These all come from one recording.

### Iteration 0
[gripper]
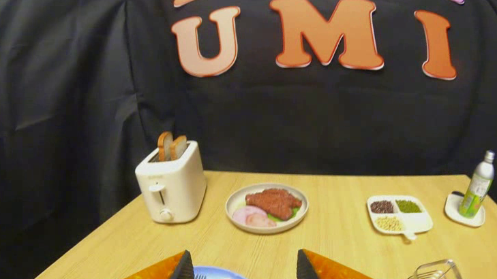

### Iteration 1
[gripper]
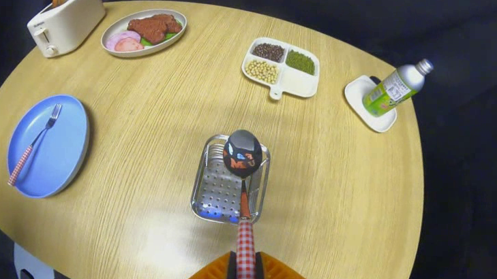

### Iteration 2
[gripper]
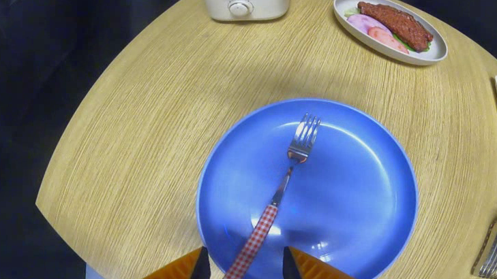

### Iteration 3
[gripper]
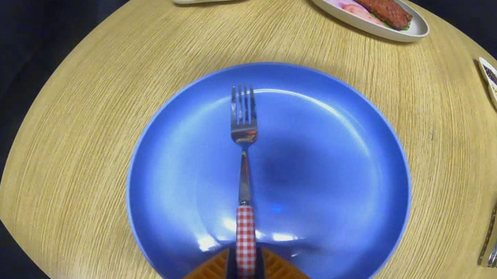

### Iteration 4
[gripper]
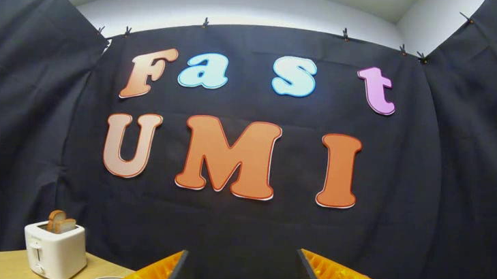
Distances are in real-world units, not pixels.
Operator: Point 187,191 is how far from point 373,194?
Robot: Roughly 666 millimeters in a straight line.
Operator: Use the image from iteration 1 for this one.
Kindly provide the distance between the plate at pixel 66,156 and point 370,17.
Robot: About 819 millimeters, straight-line.
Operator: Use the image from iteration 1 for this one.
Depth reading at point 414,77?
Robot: I'd estimate 289 millimeters.
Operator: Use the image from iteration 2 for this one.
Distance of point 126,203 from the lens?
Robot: Estimated at 228 millimeters.
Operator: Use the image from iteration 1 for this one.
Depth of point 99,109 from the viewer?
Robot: About 337 millimeters.
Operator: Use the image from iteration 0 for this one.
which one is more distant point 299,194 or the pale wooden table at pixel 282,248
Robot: Point 299,194 is deeper.
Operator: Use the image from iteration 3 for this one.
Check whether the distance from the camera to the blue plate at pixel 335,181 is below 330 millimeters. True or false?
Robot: True.
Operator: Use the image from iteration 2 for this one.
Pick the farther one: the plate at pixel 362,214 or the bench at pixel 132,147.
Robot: The bench is further.
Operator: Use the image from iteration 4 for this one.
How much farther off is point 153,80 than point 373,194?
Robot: It's 196 millimeters farther away.
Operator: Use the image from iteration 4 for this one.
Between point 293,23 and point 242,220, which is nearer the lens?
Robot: Point 242,220, it seems.
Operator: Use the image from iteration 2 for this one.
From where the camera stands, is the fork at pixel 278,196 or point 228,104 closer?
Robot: Should be the fork at pixel 278,196.
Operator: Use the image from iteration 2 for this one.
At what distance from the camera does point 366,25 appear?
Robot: Maybe 275 millimeters.
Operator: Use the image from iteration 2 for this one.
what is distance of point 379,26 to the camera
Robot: About 274 millimeters.
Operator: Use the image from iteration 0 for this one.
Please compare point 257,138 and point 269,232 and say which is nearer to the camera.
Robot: Point 269,232 is nearer.
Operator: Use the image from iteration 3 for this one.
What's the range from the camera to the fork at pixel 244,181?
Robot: Roughly 161 millimeters from the viewpoint.
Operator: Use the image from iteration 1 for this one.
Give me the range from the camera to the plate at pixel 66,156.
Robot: Approximately 282 millimeters.
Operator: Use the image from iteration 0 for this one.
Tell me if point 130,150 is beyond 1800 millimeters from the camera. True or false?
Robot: False.
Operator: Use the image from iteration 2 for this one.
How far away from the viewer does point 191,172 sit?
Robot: 233 millimeters or so.
